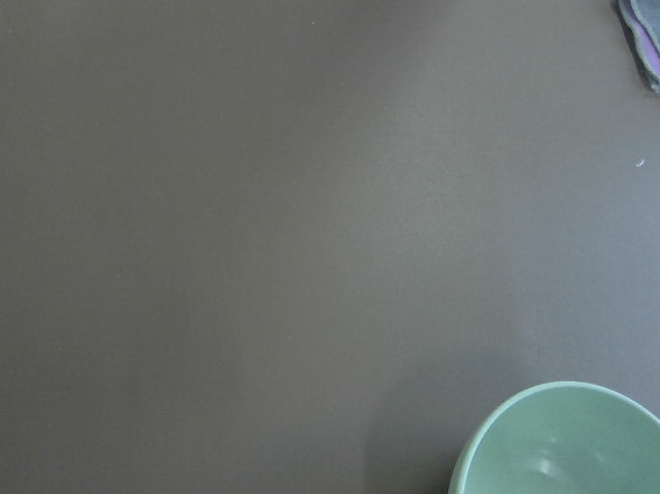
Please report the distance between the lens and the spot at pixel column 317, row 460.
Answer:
289 mm.
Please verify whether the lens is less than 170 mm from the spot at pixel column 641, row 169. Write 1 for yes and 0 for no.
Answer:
0
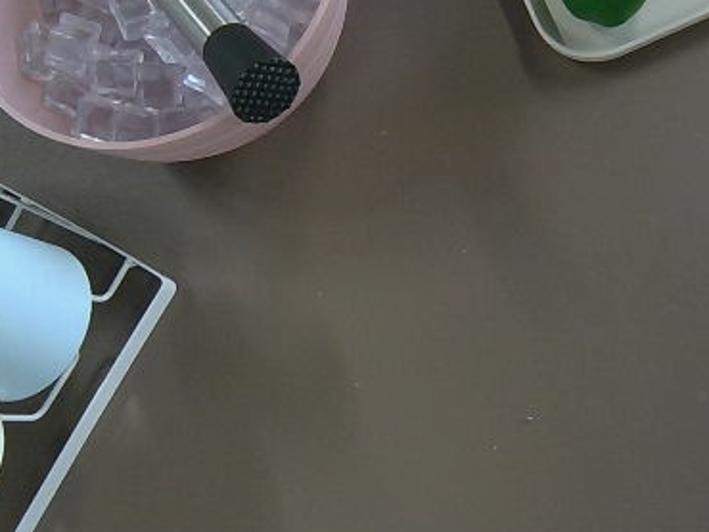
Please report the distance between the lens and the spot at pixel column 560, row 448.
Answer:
426 mm.
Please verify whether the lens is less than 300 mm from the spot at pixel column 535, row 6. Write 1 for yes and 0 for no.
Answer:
0
